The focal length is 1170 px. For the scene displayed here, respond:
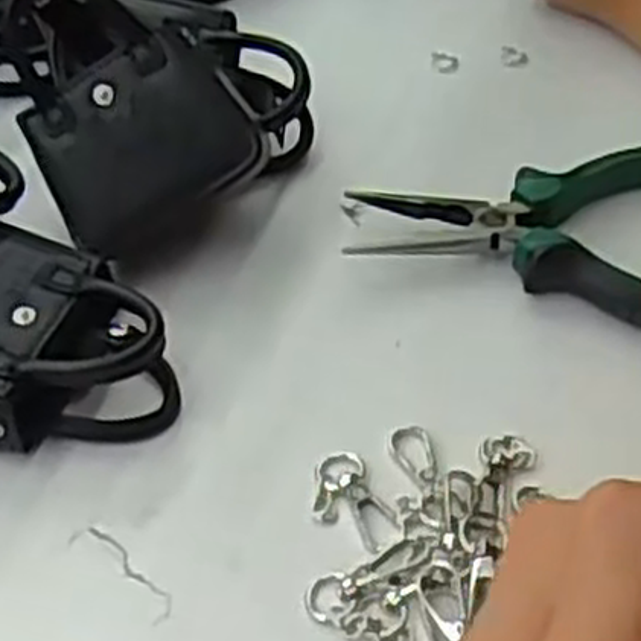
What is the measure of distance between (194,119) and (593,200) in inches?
6.44

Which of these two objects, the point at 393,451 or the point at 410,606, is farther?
the point at 393,451

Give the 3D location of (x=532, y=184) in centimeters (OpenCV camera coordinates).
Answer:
(8.1, -5.2, 44.4)

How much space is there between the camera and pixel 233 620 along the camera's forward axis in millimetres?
346

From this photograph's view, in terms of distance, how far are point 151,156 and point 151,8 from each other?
81 millimetres

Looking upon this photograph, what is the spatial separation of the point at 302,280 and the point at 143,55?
104 millimetres

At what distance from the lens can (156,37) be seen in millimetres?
406

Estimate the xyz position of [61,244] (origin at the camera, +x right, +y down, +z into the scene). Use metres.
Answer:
(-0.090, -0.027, 0.410)

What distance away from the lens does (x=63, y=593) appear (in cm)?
35.1

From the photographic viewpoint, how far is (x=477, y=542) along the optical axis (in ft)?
1.148

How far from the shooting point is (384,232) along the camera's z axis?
45.1cm

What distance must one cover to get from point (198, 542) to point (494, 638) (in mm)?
162

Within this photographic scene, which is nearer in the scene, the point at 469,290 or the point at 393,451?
the point at 393,451

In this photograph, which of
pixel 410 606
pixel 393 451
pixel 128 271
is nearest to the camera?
pixel 410 606

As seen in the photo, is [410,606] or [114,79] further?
[114,79]

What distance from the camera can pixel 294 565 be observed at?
0.359m

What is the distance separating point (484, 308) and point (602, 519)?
0.224 meters

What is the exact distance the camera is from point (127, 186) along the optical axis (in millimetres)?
420

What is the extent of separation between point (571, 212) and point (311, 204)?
0.340 feet

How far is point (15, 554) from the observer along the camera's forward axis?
1.181 ft

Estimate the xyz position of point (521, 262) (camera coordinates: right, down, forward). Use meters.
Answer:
(0.074, -0.021, 0.427)

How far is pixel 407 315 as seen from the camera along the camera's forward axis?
0.428m

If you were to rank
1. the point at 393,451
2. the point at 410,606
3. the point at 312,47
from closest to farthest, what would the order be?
the point at 410,606 < the point at 393,451 < the point at 312,47
